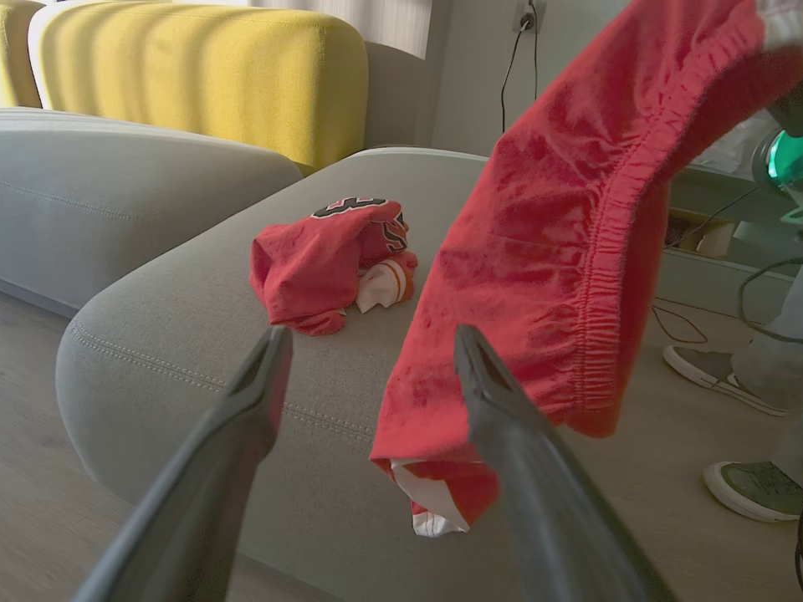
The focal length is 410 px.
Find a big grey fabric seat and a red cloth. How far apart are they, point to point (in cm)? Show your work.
Big grey fabric seat: pixel (161, 335), depth: about 42.6 cm
Red cloth: pixel (309, 257), depth: about 39.3 cm
Difference in the image plane: about 17.9 cm
Depth difference = 42.6 - 39.3 = 3.3 cm
Straight-line distance = sqrt(difference in the image plane^2 + depth difference^2) = sqrt(17.9^2 + 3.3^2) = 18.2 cm
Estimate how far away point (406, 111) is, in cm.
127.8
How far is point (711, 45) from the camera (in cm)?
13.0
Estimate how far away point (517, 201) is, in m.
0.186
